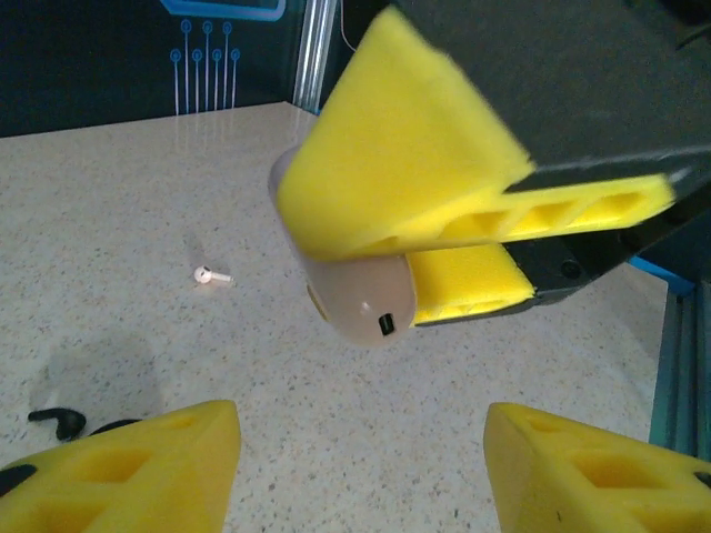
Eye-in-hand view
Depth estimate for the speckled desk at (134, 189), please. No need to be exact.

470 mm.

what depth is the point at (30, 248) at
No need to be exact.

359 mm.

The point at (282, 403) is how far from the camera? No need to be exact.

293 mm.

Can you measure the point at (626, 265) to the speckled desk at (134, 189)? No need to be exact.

617 mm.

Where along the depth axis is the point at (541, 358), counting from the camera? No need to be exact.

386 mm.

